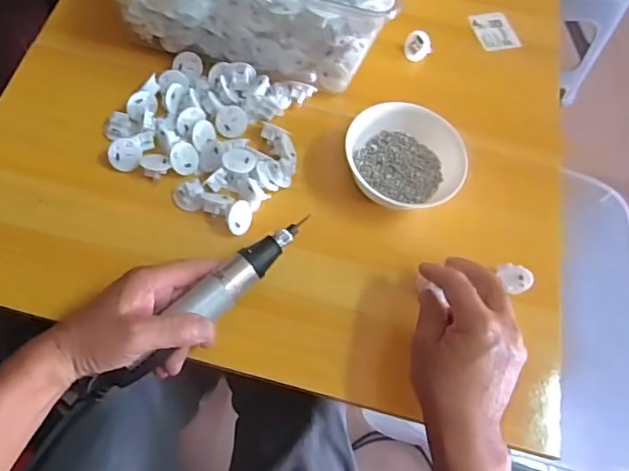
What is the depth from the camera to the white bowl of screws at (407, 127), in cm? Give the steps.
Edges: (345, 155), (468, 155)
Actual size across the line of sight ≈ 12.6 cm
Size in pixels = 468 − 345 = 123 px
Focal length ≈ 540 px
Distance from the camera = focal length × actual size / size in pixels = 540 × 12.6 / 123 = 55.3 cm
